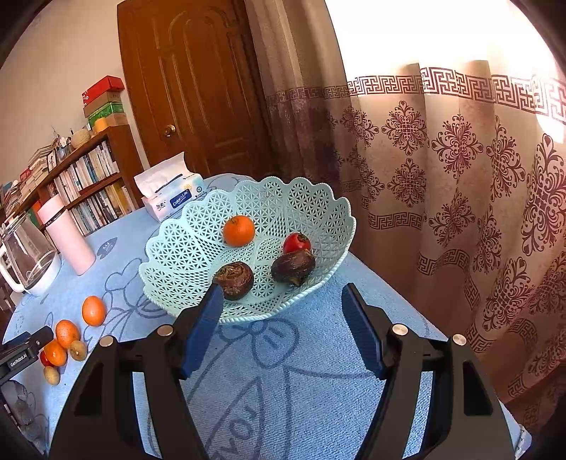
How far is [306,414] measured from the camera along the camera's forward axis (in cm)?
10.1

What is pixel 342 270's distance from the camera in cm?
20.5

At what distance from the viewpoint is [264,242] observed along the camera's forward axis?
26.4 cm

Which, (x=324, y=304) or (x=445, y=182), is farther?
(x=445, y=182)

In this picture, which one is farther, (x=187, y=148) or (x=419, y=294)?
(x=187, y=148)

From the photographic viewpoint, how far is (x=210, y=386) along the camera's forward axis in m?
0.13

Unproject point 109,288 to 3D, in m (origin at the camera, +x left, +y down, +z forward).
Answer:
(0.256, 0.085, 0.242)

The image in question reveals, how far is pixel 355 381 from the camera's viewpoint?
0.372 ft

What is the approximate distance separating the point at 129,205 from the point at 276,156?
0.88m

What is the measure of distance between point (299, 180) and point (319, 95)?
0.67 metres

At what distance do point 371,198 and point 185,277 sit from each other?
550 mm

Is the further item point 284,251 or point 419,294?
point 419,294

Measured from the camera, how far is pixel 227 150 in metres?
1.21

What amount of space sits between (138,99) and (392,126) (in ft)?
4.36

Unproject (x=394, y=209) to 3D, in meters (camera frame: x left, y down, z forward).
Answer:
(-0.341, -0.066, 0.584)

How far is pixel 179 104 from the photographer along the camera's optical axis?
1.00 metres

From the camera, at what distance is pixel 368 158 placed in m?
0.54
